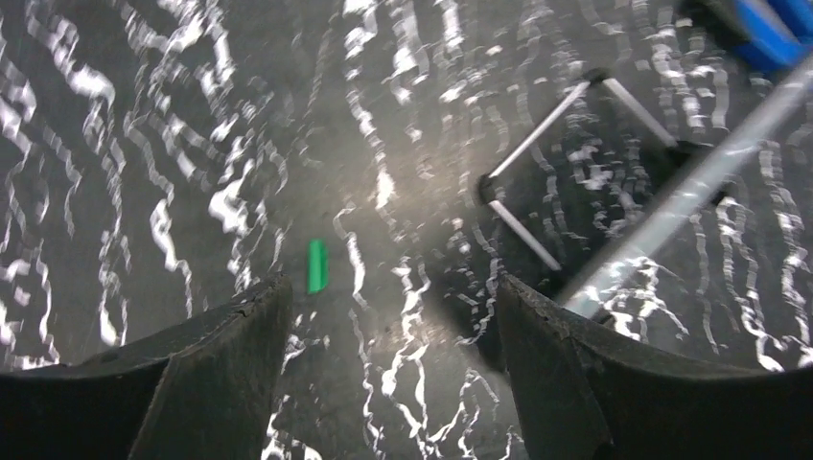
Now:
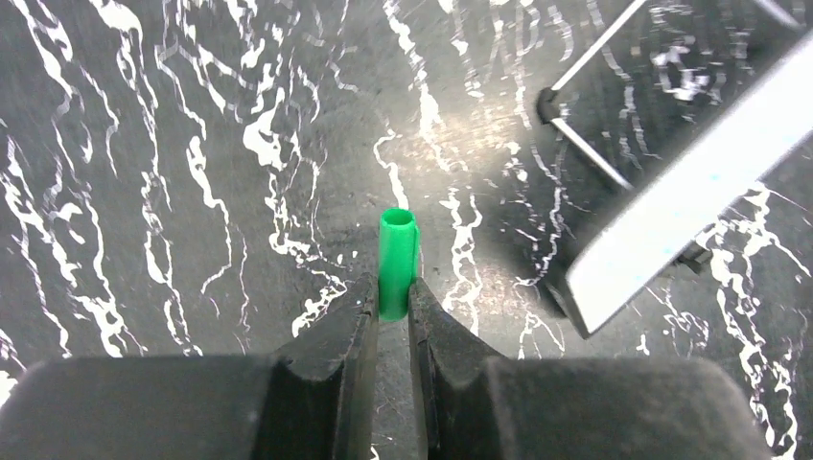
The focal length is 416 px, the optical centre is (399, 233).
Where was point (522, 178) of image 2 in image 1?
[465, 250]
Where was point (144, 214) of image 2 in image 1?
[101, 272]
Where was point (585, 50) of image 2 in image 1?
[518, 144]
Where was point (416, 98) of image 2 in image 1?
[375, 176]
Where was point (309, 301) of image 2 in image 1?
hidden
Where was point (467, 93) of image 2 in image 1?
[419, 174]
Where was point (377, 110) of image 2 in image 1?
[339, 185]
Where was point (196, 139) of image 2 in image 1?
[162, 202]
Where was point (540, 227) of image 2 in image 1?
[479, 292]
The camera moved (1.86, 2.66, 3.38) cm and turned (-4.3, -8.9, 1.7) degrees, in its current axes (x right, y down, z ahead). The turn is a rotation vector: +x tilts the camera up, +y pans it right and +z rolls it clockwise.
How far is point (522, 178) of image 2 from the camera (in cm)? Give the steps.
In image 1: (465, 250)
Lens distortion: small
With the camera's turn undone = (465, 250) rotated by (4.3, 8.9, -1.7) degrees = (534, 216)
Shift in y = 216 - 178 = 38 px
Pixels from centre = 216 - 233 = -17 px
Depth = (focal length · move down - pixels from centre · move ahead) / shift = (416 · 2.66 - (-17) · 3.38) / 38 = (1106.56 - (-57.46)) / 38 = 1164.02 / 38 = 30.6 cm
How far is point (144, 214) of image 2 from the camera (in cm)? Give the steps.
In image 1: (101, 272)
Lens distortion: small
With the camera's turn undone = (101, 272) rotated by (4.3, 8.9, -1.7) degrees = (191, 246)
Shift in x = 191 - 144 = 47 px
Pixels from centre = 191 - 399 = -208 px
Depth = (focal length · move right - pixels from centre · move ahead) / shift = (416 · 1.86 - (-208) · 3.38) / 47 = (773.76 - (-703.04)) / 47 = 1476.8 / 47 = 31.4 cm
